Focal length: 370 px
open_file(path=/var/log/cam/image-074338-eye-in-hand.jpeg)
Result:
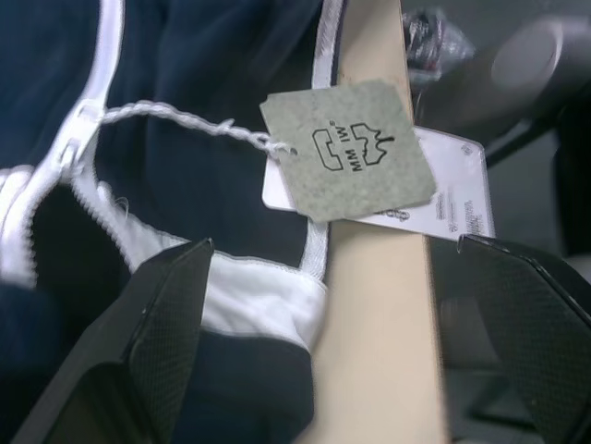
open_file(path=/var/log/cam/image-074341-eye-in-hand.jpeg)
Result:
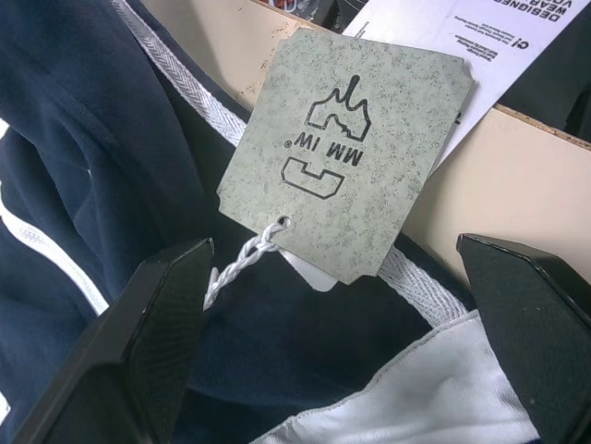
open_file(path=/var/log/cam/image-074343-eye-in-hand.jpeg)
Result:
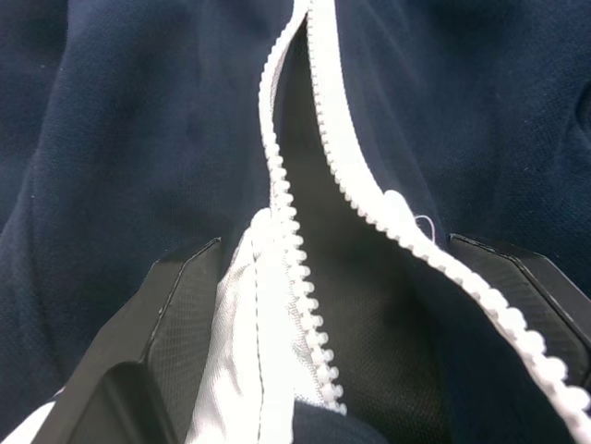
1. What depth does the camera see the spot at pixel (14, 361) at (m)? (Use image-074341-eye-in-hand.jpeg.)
0.168
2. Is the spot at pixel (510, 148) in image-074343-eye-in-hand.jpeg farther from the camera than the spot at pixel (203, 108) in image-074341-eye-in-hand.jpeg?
no
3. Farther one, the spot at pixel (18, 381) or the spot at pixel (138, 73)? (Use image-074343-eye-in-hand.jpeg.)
spot at pixel (138, 73)
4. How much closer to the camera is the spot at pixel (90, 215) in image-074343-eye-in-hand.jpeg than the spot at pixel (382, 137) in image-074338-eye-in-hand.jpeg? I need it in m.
0.107
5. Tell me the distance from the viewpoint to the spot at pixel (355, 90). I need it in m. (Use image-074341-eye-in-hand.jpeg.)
0.112
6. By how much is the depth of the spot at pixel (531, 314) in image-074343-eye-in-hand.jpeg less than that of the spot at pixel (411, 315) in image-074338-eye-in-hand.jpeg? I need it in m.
0.103
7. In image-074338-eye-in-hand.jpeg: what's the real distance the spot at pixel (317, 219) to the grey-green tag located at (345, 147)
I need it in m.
0.045
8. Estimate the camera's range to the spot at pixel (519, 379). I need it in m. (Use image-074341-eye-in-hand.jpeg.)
0.079
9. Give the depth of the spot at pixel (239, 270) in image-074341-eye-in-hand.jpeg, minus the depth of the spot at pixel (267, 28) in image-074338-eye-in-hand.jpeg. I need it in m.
-0.072
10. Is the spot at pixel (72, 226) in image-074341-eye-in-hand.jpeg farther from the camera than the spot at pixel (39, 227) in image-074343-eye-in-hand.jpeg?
yes
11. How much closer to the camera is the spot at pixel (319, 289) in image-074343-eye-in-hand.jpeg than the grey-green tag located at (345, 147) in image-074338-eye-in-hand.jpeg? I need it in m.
0.102
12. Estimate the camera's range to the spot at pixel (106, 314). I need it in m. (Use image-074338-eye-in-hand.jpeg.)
0.067
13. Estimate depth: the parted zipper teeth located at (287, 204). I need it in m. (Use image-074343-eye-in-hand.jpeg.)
0.095
